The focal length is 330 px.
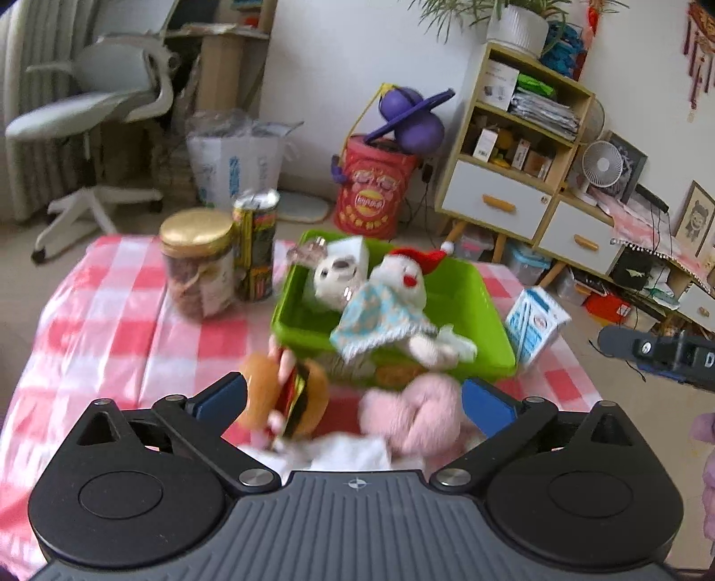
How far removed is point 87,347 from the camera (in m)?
0.287

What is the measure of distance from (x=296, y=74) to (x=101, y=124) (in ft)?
3.014

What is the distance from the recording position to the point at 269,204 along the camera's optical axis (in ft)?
1.124

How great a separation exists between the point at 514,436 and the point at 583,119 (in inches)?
45.80

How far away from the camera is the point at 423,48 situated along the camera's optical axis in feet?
3.093

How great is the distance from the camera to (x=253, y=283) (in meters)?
0.389

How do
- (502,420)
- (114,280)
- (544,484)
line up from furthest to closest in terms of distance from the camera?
(114,280) → (502,420) → (544,484)

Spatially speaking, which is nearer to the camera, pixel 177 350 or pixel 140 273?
pixel 177 350

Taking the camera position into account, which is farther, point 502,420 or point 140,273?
point 140,273

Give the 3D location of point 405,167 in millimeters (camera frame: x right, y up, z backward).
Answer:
(169, 463, -1077)

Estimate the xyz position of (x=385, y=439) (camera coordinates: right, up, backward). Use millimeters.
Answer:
(24, -113, -259)

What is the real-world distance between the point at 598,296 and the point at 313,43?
1551 millimetres

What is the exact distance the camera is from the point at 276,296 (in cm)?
42.1

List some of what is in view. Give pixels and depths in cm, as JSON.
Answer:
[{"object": "Santa plush", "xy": [405, 277], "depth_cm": 38.9}, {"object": "can", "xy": [257, 244], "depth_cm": 35.7}, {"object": "gold-lidded jar", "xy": [199, 264], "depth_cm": 31.3}, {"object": "green bin", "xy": [465, 309], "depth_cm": 45.5}, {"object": "milk carton", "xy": [534, 326], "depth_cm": 35.7}, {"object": "blue dress", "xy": [376, 320], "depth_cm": 29.3}]

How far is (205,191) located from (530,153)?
3.831ft

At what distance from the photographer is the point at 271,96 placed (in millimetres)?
1168

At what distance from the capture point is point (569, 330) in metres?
1.078

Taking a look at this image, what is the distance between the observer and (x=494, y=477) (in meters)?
0.061
